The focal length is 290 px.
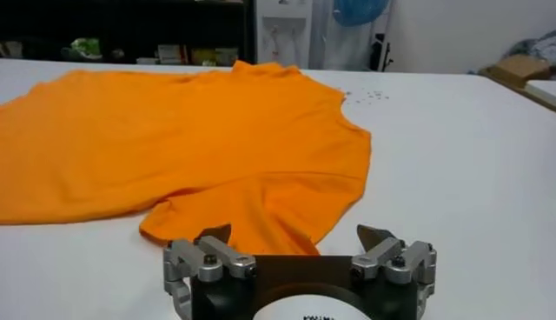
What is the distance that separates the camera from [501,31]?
1.904m

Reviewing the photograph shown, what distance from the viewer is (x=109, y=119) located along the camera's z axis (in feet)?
1.349

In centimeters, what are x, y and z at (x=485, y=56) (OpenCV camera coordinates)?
(144.3, -74.2, 199.4)

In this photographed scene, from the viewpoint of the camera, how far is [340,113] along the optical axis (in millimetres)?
445

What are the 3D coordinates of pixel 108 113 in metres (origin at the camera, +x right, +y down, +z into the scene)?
(-0.262, -0.072, 0.428)

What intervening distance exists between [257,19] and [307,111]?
128.8 centimetres

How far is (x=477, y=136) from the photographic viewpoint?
1.317 ft

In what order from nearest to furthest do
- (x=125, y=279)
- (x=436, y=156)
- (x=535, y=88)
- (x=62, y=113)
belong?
(x=125, y=279) → (x=436, y=156) → (x=62, y=113) → (x=535, y=88)

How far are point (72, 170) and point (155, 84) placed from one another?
0.274 metres

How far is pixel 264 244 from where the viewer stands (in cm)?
22.6

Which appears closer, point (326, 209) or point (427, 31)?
point (326, 209)

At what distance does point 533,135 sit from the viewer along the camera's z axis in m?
0.404

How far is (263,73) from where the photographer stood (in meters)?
0.589

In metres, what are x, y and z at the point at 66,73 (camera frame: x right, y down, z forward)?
(-0.438, -0.179, 0.575)

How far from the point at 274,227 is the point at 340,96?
0.338 metres

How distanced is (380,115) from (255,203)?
0.287 m

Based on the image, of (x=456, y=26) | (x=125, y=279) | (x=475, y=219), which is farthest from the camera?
(x=456, y=26)

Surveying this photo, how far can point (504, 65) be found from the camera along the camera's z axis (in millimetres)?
1849

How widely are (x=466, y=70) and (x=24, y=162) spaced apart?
2.475 m

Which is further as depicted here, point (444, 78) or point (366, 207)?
point (444, 78)

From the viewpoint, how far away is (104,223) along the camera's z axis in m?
0.246

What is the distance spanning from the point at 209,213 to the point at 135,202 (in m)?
0.074

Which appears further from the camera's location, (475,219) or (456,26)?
(456,26)
